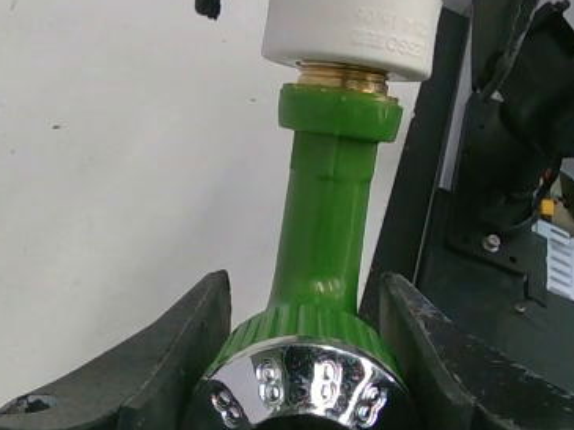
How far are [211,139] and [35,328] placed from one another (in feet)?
0.633

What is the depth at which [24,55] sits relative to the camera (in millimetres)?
480

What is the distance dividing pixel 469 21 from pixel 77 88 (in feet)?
1.481

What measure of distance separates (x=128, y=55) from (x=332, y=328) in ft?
1.495

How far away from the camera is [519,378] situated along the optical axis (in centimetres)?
8.5

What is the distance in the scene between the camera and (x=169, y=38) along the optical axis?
535mm

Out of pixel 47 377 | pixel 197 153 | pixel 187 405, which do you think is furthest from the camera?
pixel 197 153

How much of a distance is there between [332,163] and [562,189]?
48.2 centimetres

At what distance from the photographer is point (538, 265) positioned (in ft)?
1.554

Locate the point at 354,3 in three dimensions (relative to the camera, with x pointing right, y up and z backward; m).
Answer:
(0.013, 0.041, -0.119)

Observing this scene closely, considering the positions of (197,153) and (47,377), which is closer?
(47,377)

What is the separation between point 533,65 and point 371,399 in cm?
39.2

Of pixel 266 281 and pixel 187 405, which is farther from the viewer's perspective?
pixel 266 281

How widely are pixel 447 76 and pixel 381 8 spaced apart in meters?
0.530

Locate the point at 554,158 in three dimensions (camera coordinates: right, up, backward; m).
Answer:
(0.199, 0.042, -0.449)

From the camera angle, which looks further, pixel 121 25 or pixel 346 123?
pixel 121 25

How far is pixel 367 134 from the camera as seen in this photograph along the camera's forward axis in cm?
12.6

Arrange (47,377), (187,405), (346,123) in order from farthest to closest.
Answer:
(47,377), (346,123), (187,405)

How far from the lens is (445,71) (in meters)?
0.623

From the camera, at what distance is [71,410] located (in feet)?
0.236

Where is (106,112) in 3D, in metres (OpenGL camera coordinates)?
(-0.135, 0.077, -0.467)

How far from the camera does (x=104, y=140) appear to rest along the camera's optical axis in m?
0.450

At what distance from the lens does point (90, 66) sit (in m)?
0.492
